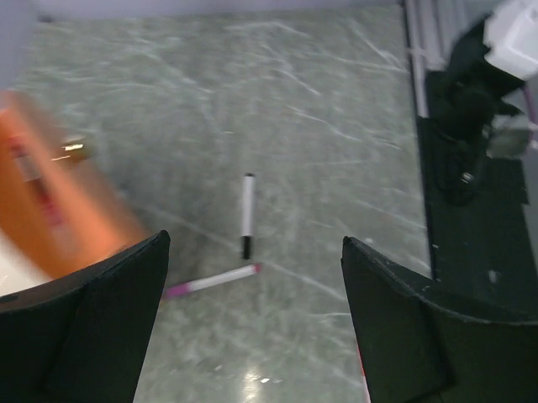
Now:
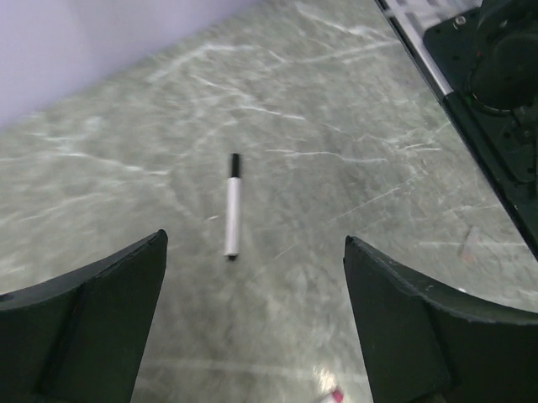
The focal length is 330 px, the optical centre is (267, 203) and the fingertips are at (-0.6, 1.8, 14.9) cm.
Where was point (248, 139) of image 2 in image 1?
[275, 93]
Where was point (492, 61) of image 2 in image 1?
[454, 105]
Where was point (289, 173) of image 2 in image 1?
[292, 124]
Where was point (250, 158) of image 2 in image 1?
[270, 105]
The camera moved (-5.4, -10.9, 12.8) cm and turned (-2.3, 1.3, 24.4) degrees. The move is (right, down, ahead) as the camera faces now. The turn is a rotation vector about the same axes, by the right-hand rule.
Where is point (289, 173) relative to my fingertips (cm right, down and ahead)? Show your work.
In image 1: (292, 124)
Lens distortion: small
Corrected for the turn = (292, 124) rotated by (2.3, -1.3, -24.4) degrees = (247, 109)
Shift in y = 109 - 173 = -64 px
Pixels from centre = 109 - 203 = -94 px
Depth = (focal length * move down - pixels from centre * move ahead) / shift = (330 * (-10.9) - (-94) * 12.8) / (-64) = (-3597 - (-1203.2)) / (-64) = -2393.8 / (-64) = 37.4 cm
Right of the camera = (x - centre x) * depth / focal length = (289 - 267) * 37.4 / 330 = 2.5 cm
Down from the camera = (y - centre y) * depth / focal length = (173 - 203) * 37.4 / 330 = -3.4 cm
From the fingertips = (right, down, depth) - fingertips = (2.5, -3.4, 37.4) - (-0.6, 1.8, 14.9) = (3.1, -5.2, 22.5) cm
Is that point where the fingertips would close? no
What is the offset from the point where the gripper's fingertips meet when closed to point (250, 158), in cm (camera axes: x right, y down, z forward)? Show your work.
In image 1: (270, 105)
Lens distortion: small
Corrected for the turn = (270, 105) rotated by (2.3, -1.3, -24.4) degrees = (219, 100)
Shift in y = 100 - 158 = -58 px
Pixels from centre = 100 - 203 = -103 px
Depth = (focal length * move down - pixels from centre * move ahead) / shift = (330 * (-10.9) - (-103) * 12.8) / (-58) = (-3597 - (-1318.4)) / (-58) = -2278.6 / (-58) = 39.3 cm
Right of the camera = (x - centre x) * depth / focal length = (250 - 267) * 39.3 / 330 = -2.0 cm
Down from the camera = (y - centre y) * depth / focal length = (158 - 203) * 39.3 / 330 = -5.4 cm
From the fingertips = (right, down, depth) - fingertips = (-2.0, -5.4, 39.3) - (-0.6, 1.8, 14.9) = (-1.4, -7.2, 24.4) cm
Is that point where the fingertips would close? no
